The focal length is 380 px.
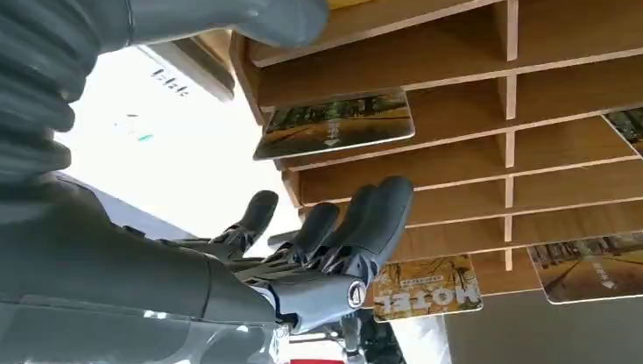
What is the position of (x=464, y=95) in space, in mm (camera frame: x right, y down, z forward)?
(64, -39, 167)

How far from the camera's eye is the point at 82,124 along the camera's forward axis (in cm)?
24.4

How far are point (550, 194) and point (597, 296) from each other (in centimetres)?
4.9

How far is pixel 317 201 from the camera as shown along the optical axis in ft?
0.624

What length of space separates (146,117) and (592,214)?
255 millimetres

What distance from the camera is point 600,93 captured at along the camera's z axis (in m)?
0.146

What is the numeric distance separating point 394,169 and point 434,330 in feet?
2.328

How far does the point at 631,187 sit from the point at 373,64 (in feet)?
0.434

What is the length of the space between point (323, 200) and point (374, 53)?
0.074 meters

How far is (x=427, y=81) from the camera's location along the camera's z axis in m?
0.141

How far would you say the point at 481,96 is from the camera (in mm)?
163

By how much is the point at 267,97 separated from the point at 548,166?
0.126m

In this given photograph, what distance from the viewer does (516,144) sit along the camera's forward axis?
173 mm

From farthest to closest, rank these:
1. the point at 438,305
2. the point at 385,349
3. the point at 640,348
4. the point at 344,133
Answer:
the point at 385,349, the point at 640,348, the point at 438,305, the point at 344,133

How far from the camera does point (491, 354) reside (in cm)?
28.9

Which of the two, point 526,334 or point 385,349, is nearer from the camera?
point 526,334

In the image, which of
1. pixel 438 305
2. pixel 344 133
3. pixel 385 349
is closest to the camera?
pixel 344 133

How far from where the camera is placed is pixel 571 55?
0.419 feet

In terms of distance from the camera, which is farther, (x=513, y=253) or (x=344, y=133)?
(x=513, y=253)

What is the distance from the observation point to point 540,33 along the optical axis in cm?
13.6

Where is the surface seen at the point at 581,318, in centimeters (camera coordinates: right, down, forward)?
(20.0, 10.5, 28.5)

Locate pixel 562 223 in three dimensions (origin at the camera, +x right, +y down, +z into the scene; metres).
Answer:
(0.125, 0.021, 0.192)
